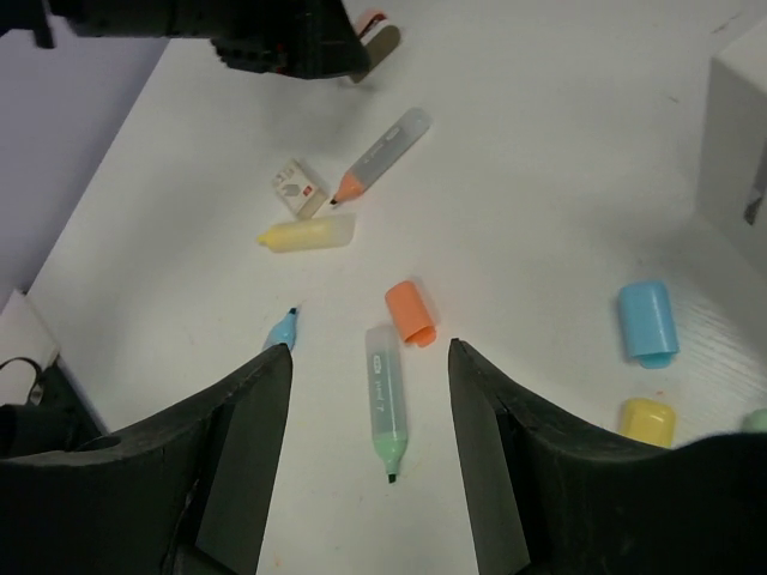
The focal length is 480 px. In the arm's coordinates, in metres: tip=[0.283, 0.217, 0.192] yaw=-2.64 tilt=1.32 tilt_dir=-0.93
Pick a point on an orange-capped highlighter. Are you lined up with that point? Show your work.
Orange-capped highlighter: pixel (414, 322)
Going straight down, the gripper lands at: (517, 418)
Offset right in the picture ≈ -0.057 m
Offset up in the picture ≈ 0.065 m
Picture right, in the arm's axes = (cos(yaw), sin(yaw)) = (cos(-2.64), sin(-2.64)) = (-0.877, -0.481)
Picture up, in the arm's axes = (-sin(yaw), cos(yaw)) = (0.481, -0.877)
Move = offset right × picture right + offset up × picture up = -0.057 × (-0.877, -0.481) + 0.065 × (0.481, -0.877) = (0.081, -0.030) m
Target = tip + move = (0.283, 0.217) + (0.081, -0.030) = (0.364, 0.187) m
Length of the move = √(0.081² + (-0.030)²) = 0.086 m
Lined up (within 0.02 m)? 0.086 ≥ 0.02, so no
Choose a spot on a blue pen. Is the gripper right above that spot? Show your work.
Blue pen: pixel (283, 332)
Going straight down, the gripper lands at: (517, 418)
Offset right in the picture ≈ -0.175 m
Offset up in the picture ≈ 0.080 m
Picture right, in the arm's axes = (cos(yaw), sin(yaw)) = (cos(-2.64), sin(-2.64)) = (-0.877, -0.481)
Picture up, in the arm's axes = (-sin(yaw), cos(yaw)) = (0.481, -0.877)
Move = offset right × picture right + offset up × picture up = -0.175 × (-0.877, -0.481) + 0.080 × (0.481, -0.877) = (0.192, 0.014) m
Target = tip + move = (0.283, 0.217) + (0.192, 0.014) = (0.475, 0.231) m
Length of the move = √(0.192² + 0.014²) = 0.193 m
Lined up (within 0.02 m)? 0.193 ≥ 0.02, so no
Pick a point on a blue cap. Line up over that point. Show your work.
Blue cap: pixel (648, 326)
Going straight down, the gripper lands at: (517, 418)
Offset right in the picture ≈ 0.079 m
Offset up in the picture ≈ 0.039 m
Picture right, in the arm's axes = (cos(yaw), sin(yaw)) = (cos(-2.64), sin(-2.64)) = (-0.877, -0.481)
Picture up, in the arm's axes = (-sin(yaw), cos(yaw)) = (0.481, -0.877)
Move = offset right × picture right + offset up × picture up = 0.079 × (-0.877, -0.481) + 0.039 × (0.481, -0.877) = (-0.051, -0.072) m
Target = tip + move = (0.283, 0.217) + (-0.051, -0.072) = (0.232, 0.145) m
Length of the move = √((-0.051)² + (-0.072)²) = 0.088 m
Lined up before moving (within 0.02 m)? 0.088 ≥ 0.02, so no
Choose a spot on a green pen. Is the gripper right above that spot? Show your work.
Green pen: pixel (381, 342)
Going straight down, the gripper lands at: (517, 418)
Offset right in the picture ≈ -0.086 m
Offset up in the picture ≈ 0.058 m
Picture right, in the arm's axes = (cos(yaw), sin(yaw)) = (cos(-2.64), sin(-2.64)) = (-0.877, -0.481)
Picture up, in the arm's axes = (-sin(yaw), cos(yaw)) = (0.481, -0.877)
Move = offset right × picture right + offset up × picture up = -0.086 × (-0.877, -0.481) + 0.058 × (0.481, -0.877) = (0.103, -0.010) m
Target = tip + move = (0.283, 0.217) + (0.103, -0.010) = (0.386, 0.207) m
Length of the move = √(0.103² + (-0.010)²) = 0.103 m
Lined up (within 0.02 m)? 0.103 ≥ 0.02, so no
